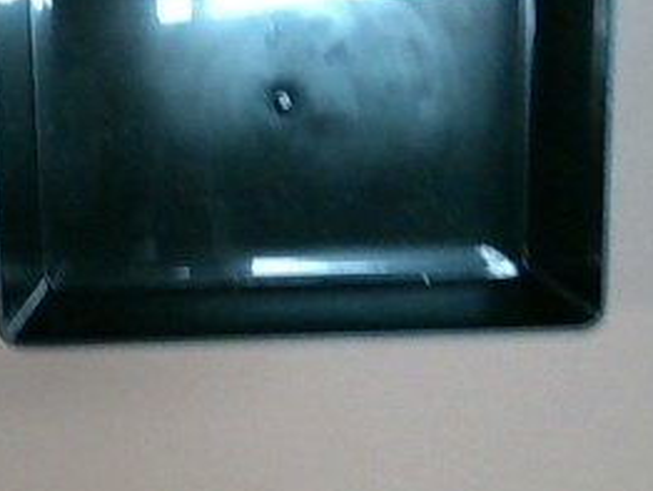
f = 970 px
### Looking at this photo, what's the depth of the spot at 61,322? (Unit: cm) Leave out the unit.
55.2

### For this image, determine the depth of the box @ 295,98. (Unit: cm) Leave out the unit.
58.6

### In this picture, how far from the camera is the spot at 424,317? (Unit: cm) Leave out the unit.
57.5

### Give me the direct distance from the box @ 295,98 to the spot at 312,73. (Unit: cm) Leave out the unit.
1.8

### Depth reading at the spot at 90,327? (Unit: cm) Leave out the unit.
54.9

